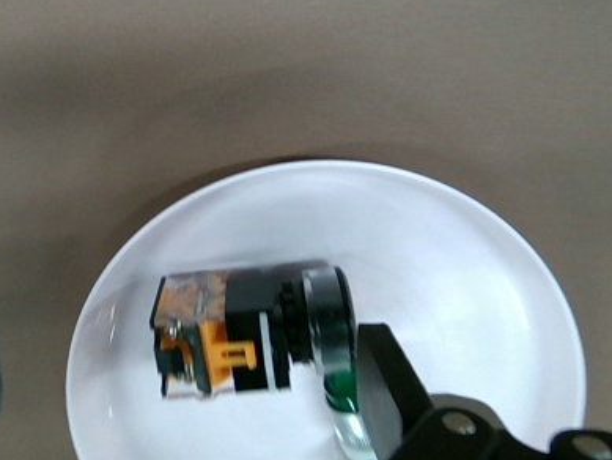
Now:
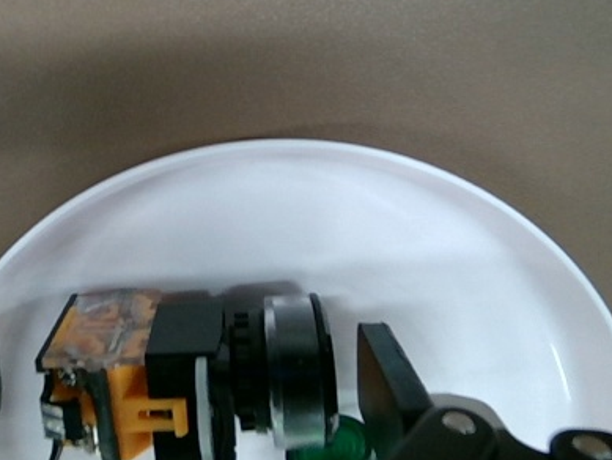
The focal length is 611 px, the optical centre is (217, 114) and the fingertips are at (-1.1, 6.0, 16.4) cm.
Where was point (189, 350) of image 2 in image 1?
[254, 308]
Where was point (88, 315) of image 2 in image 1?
[177, 291]
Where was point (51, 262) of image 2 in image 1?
[145, 256]
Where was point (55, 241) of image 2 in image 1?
[150, 240]
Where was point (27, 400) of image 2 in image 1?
[133, 354]
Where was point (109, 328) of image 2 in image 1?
[194, 298]
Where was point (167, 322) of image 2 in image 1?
[236, 291]
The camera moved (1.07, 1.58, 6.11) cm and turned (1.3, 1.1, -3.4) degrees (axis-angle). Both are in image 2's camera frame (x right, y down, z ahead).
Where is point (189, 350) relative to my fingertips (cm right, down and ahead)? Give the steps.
Same point in image 1: (254, 308)
Lens distortion: small
With the camera's turn undone = (254, 308) rotated by (-1.3, -1.1, 3.4) degrees = (230, 325)
Shift in x = 230 - 189 = 41 px
Pixels from centre = 230 - 217 = 13 px
Depth = (focal length * move right - pixels from centre * move ahead) / shift = (611 * 1.07 - 13 * 6.11) / 41 = (653.77 - 79.43) / 41 = 574.34 / 41 = 14.0 cm
Right of the camera = (x - centre x) * depth / focal length = (189 - 217) * 14.0 / 611 = -0.6 cm
Down from the camera = (y - centre y) * depth / focal length = (350 - 114) * 14.0 / 611 = 5.4 cm
Offset = (right, down, depth) - fingertips = (-0.6, 5.4, 14.0) - (-1.1, 6.0, 16.4) = (0.5, -0.6, -2.4) cm
Is that point where the fingertips would close? yes
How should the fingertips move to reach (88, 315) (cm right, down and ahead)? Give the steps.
Same point in image 1: (177, 291)
Lens distortion: small
With the camera's turn undone = (177, 291) rotated by (-1.3, -1.1, 3.4) degrees = (154, 303)
Shift in x = 154 - 88 = 66 px
Pixels from centre = 154 - 217 = -63 px
Depth = (focal length * move right - pixels from centre * move ahead) / shift = (611 * 1.07 - (-63) * 6.11) / 66 = (653.77 - (-384.93)) / 66 = 1038.7 / 66 = 15.7 cm
Right of the camera = (x - centre x) * depth / focal length = (88 - 217) * 15.7 / 611 = -3.3 cm
Down from the camera = (y - centre y) * depth / focal length = (315 - 114) * 15.7 / 611 = 5.2 cm
Offset = (right, down, depth) - fingertips = (-3.3, 5.2, 15.7) - (-1.1, 6.0, 16.4) = (-2.2, -0.8, -0.7) cm
Is that point where the fingertips would close? maybe
